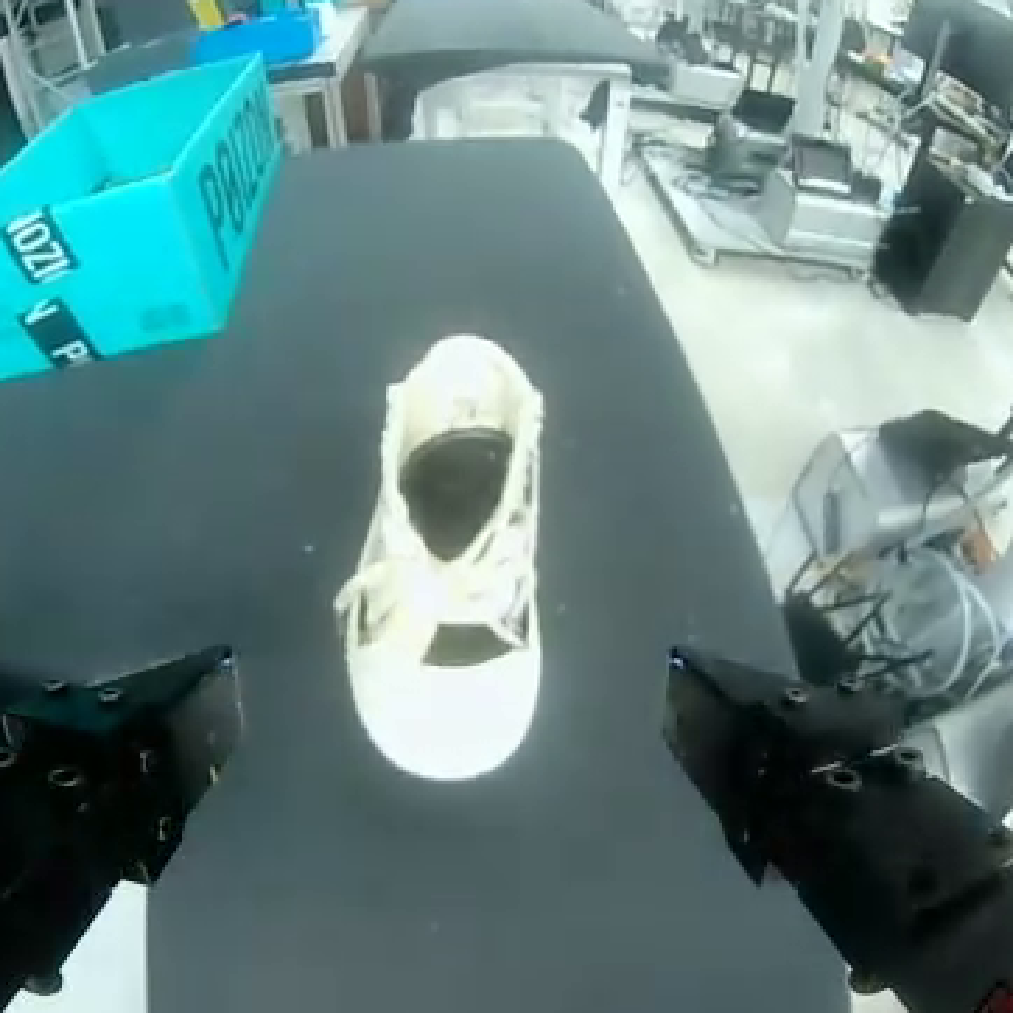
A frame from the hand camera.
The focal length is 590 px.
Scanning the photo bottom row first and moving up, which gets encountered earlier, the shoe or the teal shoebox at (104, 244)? the shoe
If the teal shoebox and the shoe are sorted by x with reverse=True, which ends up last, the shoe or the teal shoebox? the teal shoebox
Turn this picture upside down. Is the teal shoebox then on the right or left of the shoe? right
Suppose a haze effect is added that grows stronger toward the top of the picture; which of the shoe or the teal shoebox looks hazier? the teal shoebox
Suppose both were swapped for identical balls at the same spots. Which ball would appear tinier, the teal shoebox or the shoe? the teal shoebox
